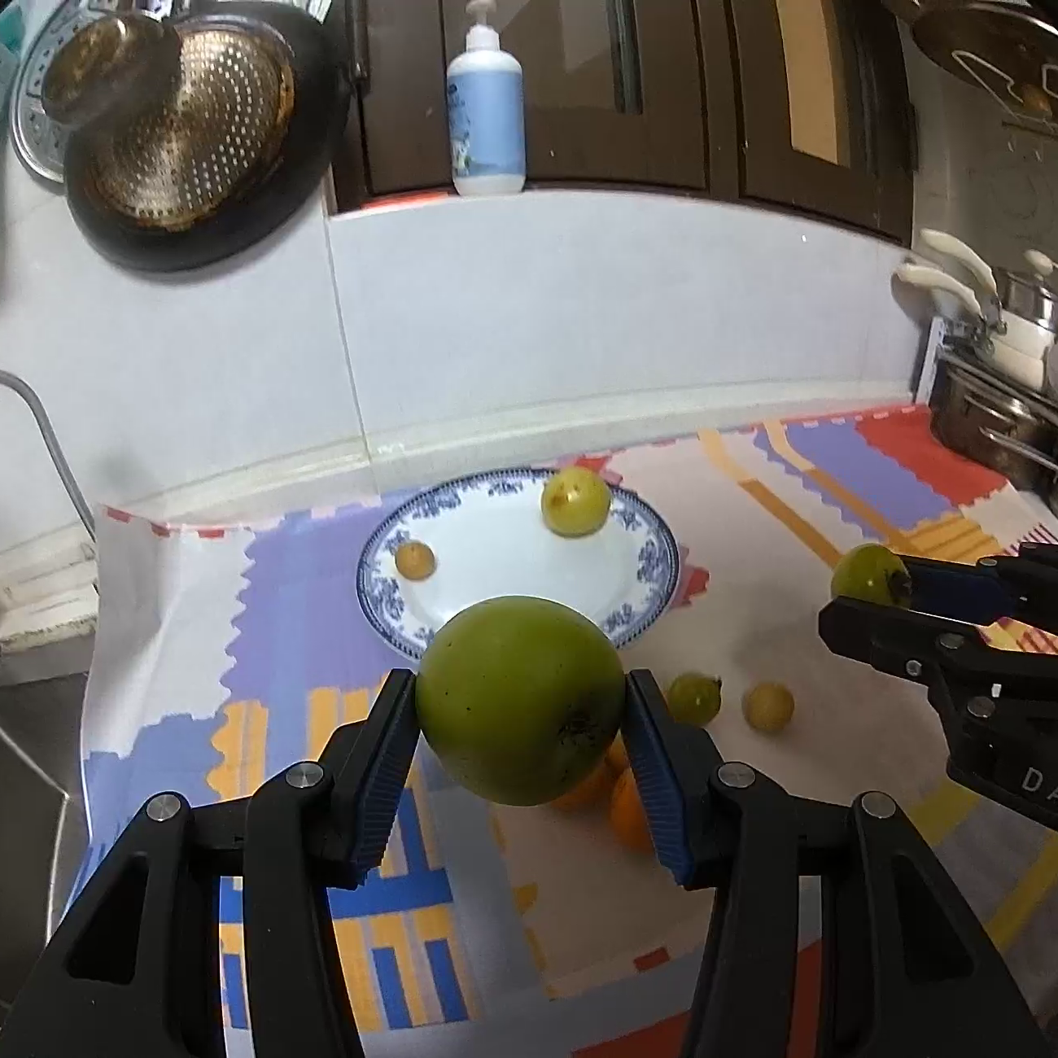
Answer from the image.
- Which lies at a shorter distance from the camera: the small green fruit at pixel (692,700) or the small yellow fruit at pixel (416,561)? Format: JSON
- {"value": "small green fruit"}
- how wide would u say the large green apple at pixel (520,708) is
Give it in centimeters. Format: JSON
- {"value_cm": 4.7}
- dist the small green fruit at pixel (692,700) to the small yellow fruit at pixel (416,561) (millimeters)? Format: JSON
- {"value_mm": 196}
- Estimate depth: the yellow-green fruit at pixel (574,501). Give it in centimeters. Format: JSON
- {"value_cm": 34.0}
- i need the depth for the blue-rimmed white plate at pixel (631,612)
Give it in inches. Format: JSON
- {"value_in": 11.4}
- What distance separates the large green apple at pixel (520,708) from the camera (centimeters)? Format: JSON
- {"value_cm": 9.5}
